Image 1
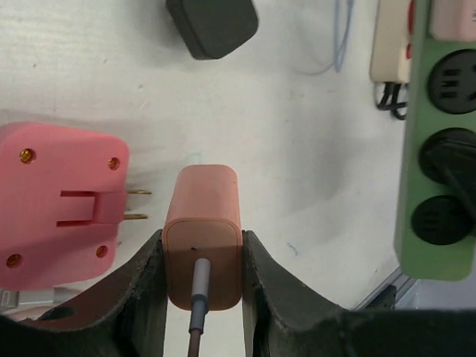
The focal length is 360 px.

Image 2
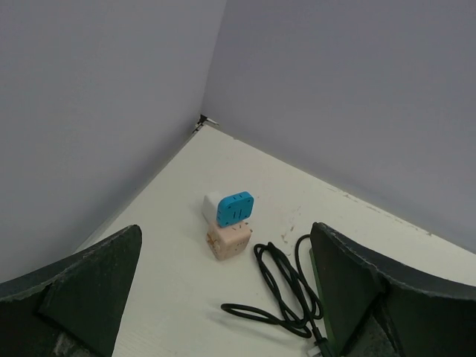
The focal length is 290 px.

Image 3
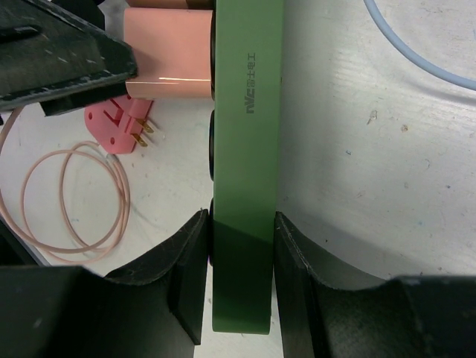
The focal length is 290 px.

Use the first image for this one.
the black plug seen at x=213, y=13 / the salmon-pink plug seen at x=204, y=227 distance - 10.2 cm
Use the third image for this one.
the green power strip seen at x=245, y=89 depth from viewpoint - 12.4 cm
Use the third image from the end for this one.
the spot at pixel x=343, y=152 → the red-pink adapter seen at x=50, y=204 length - 29.3 cm
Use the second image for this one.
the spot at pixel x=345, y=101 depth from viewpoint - 65.4 cm
